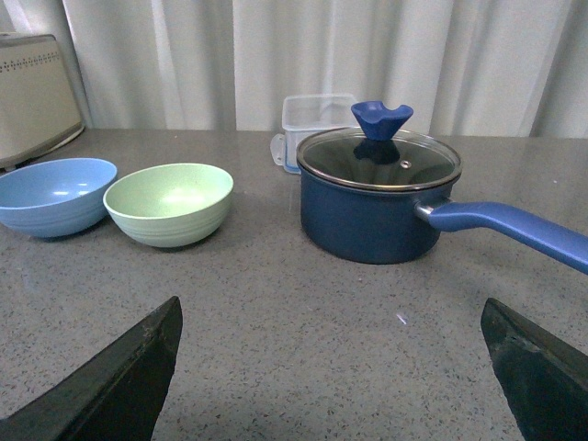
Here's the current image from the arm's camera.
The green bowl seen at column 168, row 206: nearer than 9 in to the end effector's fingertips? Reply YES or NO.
NO

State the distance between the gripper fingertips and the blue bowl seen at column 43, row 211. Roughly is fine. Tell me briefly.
Something like 14 in.

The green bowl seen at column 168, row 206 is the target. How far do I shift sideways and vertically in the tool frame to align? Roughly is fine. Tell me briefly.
Move 6 in to the left and 5 in down.

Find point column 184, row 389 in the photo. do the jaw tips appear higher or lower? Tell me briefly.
The jaw tips are higher in the photo.

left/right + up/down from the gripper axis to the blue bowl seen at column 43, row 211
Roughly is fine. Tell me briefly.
Move 10 in to the left and 4 in down.

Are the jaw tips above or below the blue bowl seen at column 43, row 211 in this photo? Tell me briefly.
In the photo, the jaw tips are below the blue bowl seen at column 43, row 211.

